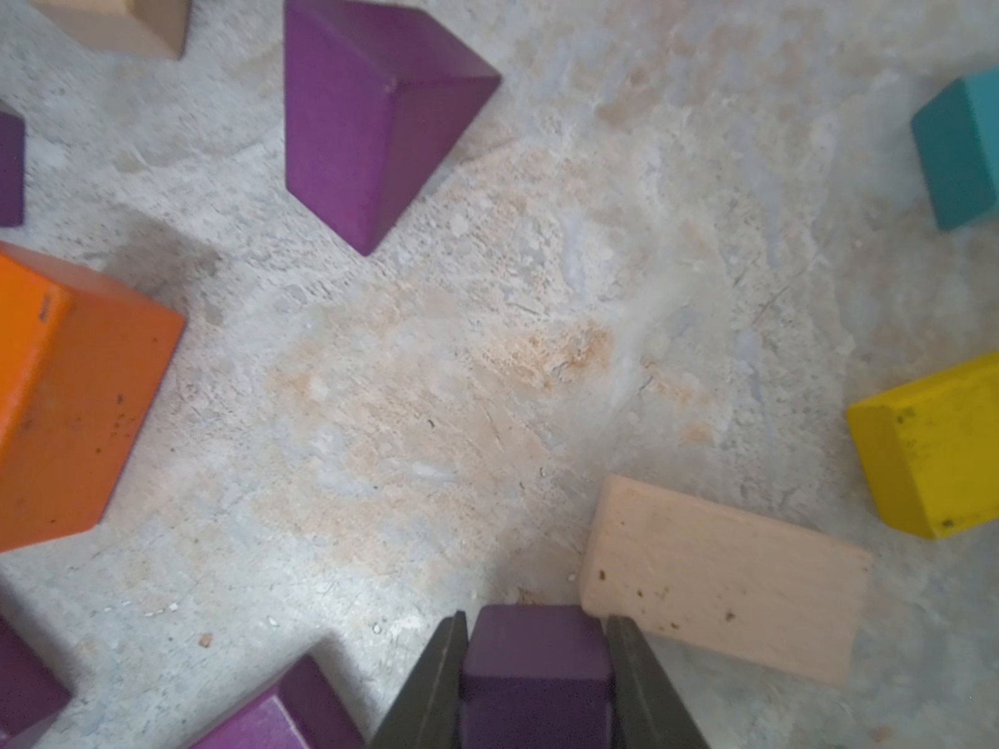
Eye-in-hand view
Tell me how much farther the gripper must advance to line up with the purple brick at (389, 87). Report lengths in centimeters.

3.6

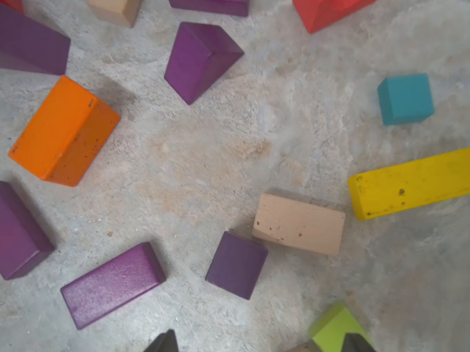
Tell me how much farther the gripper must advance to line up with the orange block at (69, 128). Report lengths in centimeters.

9.6

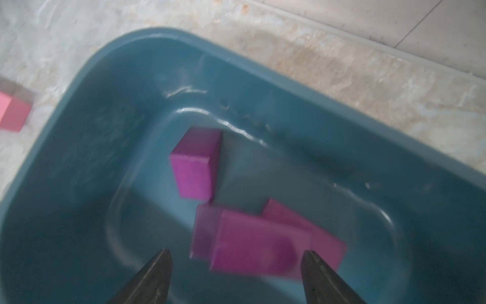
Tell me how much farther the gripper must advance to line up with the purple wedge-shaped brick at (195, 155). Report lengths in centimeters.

4.4

